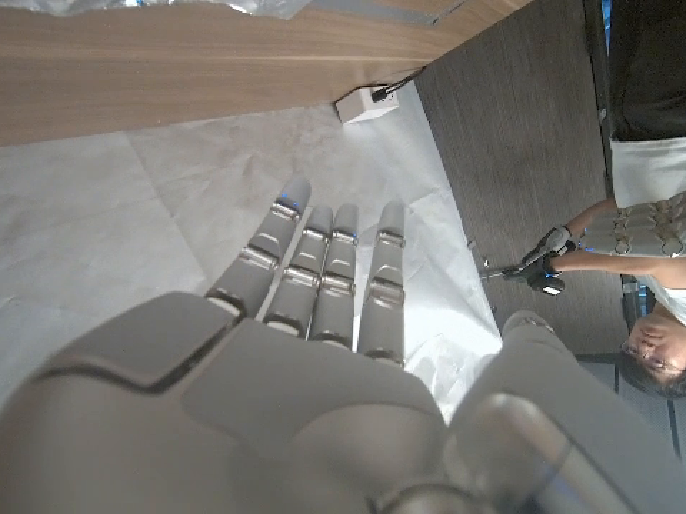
[INFO] pixel (543,223) to pixel (580,149) straight line (feet): 1.2
[INFO] pixel (543,223) or pixel (132,34) farther away: pixel (543,223)
[INFO] deeper of pixel (580,149) and pixel (665,104): pixel (580,149)
[INFO] measured depth of pixel (505,164) (feet): 5.4
[INFO] lens-to-pixel (295,100) distance (feet): 1.9
